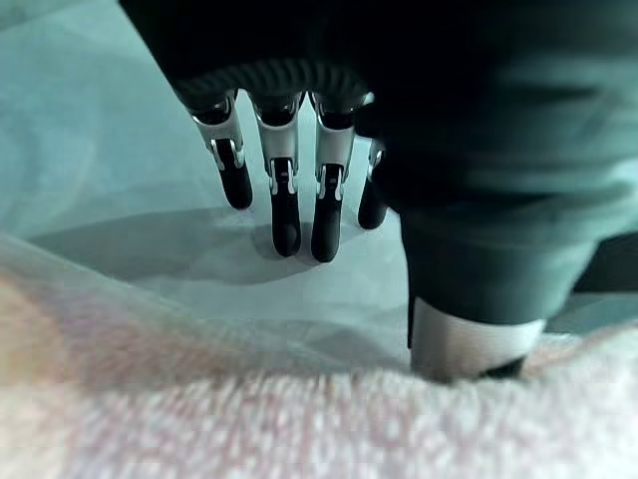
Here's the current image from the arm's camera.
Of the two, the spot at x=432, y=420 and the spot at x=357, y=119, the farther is the spot at x=432, y=420.
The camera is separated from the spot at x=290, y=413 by 7 cm.
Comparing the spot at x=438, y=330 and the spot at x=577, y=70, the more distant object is the spot at x=438, y=330.
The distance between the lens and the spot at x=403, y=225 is 7 cm.
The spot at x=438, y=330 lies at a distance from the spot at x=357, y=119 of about 5 cm.
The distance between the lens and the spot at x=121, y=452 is 7 cm.
